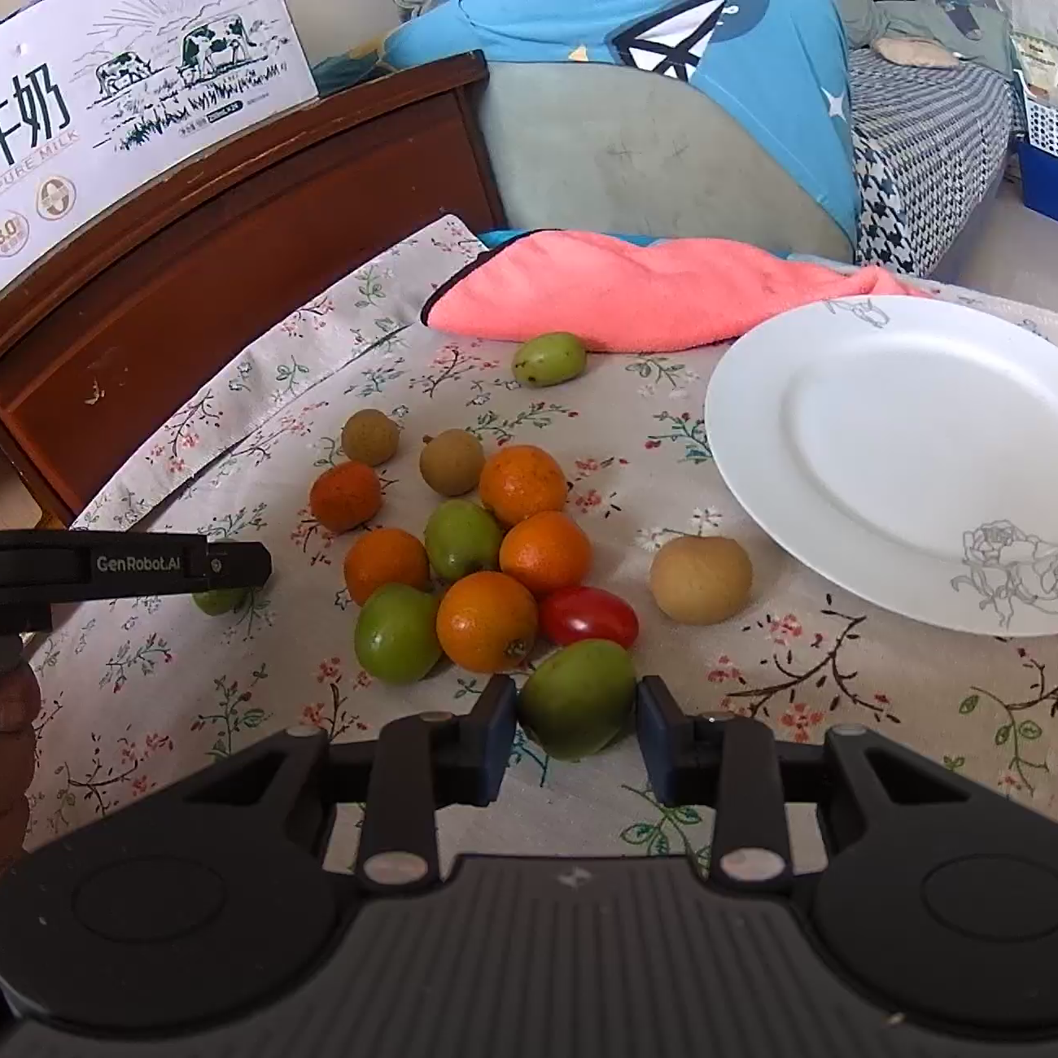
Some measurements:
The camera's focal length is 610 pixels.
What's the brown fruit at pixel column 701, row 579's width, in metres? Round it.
Approximately 0.03 metres
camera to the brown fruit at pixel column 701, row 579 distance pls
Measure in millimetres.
Approximately 173 millimetres
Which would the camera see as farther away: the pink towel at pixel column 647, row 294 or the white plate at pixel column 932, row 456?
The pink towel
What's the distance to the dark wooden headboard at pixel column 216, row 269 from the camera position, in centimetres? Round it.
Approximately 33 centimetres
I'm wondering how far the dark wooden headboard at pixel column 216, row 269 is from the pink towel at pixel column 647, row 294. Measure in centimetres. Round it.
Approximately 29 centimetres
